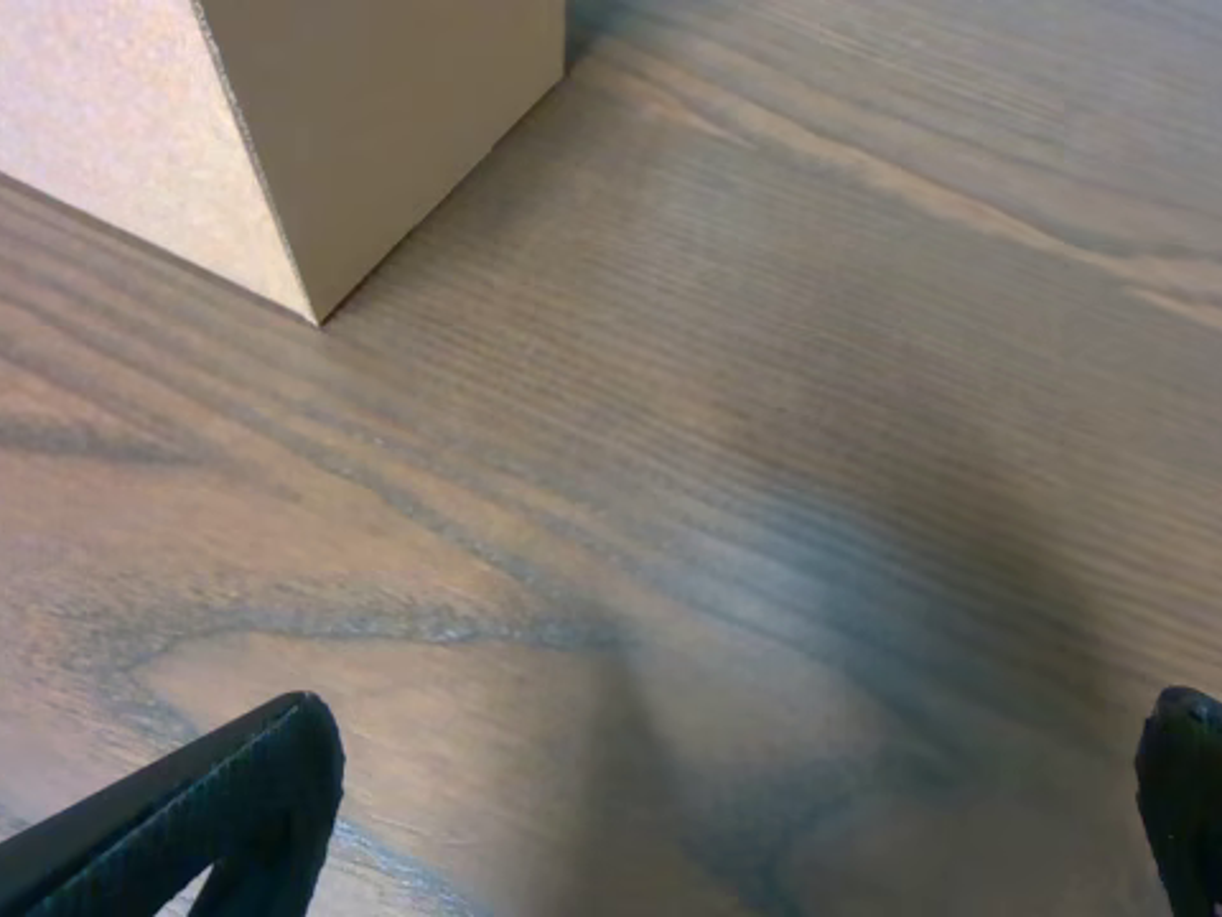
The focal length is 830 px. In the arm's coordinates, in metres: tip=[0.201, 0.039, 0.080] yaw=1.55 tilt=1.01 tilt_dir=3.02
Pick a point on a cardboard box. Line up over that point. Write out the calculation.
Cardboard box: at (260, 128)
Spot straight below the gripper: (657, 861)
Offset right in the image ≈ -0.098 m
Offset up in the image ≈ 0.130 m
Image right, in the arm's axes = (cos(yaw), sin(yaw)) = (cos(1.55), sin(1.55)) = (0.021, 1.000)
Image up, in the arm's axes = (-sin(yaw), cos(yaw)) = (-1.000, 0.021)
Move = offset right * image right + offset up * image up = -0.098 * (0.021, 1.000) + 0.130 * (-1.000, 0.021) = (-0.132, -0.095) m
Target = tip + move = (0.201, 0.039) + (-0.132, -0.095) = (0.069, -0.056) m
Length of the move = sqrt((-0.132)^2 + (-0.095)^2) = 0.163 m
Lined up before the move (within 0.02 m)? 0.163 >= 0.02, so no
